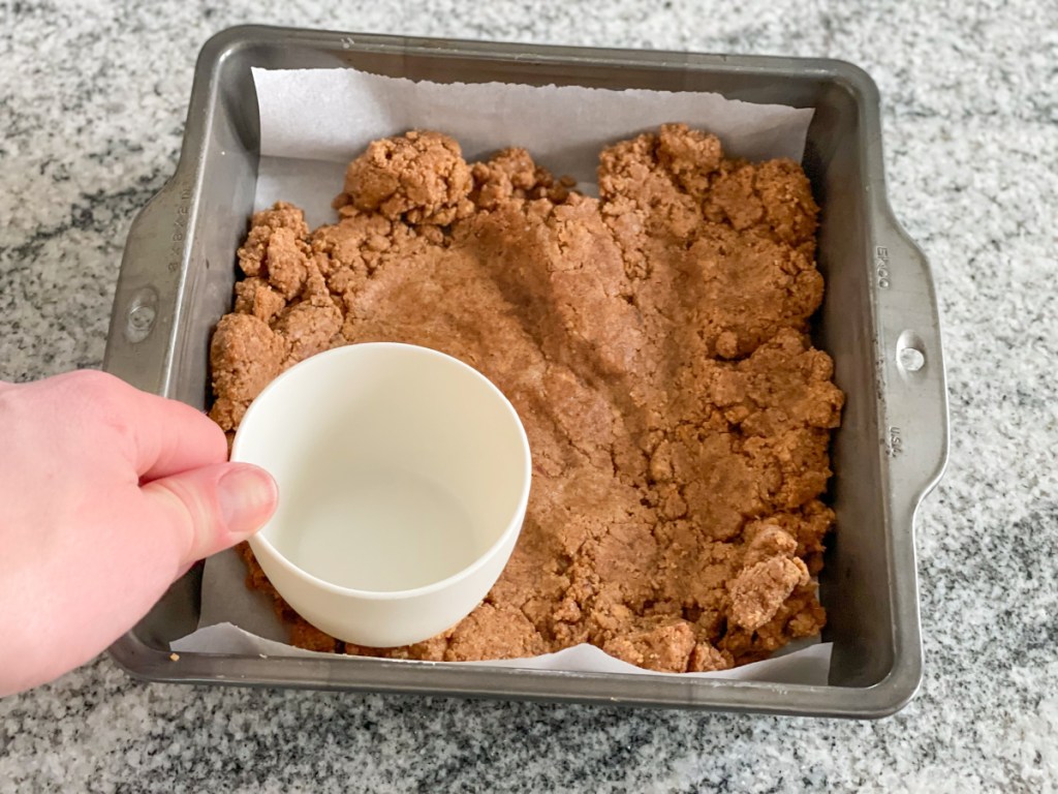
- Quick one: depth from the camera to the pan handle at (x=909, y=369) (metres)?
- About 0.482m.
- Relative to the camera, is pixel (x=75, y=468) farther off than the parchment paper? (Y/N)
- N.
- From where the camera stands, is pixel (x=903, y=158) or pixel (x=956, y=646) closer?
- Pixel (x=956, y=646).
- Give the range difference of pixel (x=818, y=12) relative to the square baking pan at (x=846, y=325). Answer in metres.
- About 0.120m.
